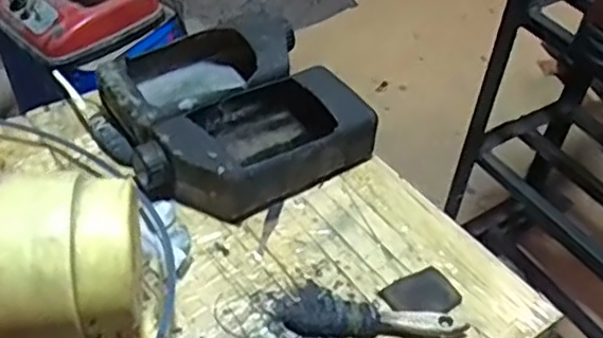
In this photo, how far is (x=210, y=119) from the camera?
27.32 inches

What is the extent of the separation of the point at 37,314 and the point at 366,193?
0.386 meters

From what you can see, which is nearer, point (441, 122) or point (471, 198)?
point (471, 198)

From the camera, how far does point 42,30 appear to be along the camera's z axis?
1.037m

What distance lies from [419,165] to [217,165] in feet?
3.381

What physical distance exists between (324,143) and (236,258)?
137 millimetres

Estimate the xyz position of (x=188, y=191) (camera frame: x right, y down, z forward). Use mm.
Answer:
(-105, 21, 632)

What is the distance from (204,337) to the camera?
55.0 centimetres

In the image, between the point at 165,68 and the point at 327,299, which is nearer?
the point at 327,299

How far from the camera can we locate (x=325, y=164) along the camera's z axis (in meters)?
0.660

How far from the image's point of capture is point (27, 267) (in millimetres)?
351

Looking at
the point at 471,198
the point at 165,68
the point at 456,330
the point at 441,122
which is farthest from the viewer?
the point at 441,122

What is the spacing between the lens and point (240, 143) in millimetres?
706

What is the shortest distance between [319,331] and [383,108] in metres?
1.110

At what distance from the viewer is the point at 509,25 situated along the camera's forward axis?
84.9cm

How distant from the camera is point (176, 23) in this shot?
117.5cm

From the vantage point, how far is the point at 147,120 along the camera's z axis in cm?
65.1

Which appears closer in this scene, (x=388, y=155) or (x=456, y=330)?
(x=456, y=330)

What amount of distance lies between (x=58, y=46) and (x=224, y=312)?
25.11 inches

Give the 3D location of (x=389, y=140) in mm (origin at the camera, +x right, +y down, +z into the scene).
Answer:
(210, -68, 1609)

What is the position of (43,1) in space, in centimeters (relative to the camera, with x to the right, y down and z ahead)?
(-39.4, -25.6, 105.4)

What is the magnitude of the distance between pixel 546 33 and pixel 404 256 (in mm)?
384

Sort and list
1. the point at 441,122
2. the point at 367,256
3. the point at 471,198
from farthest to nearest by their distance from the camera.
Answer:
the point at 441,122 → the point at 471,198 → the point at 367,256
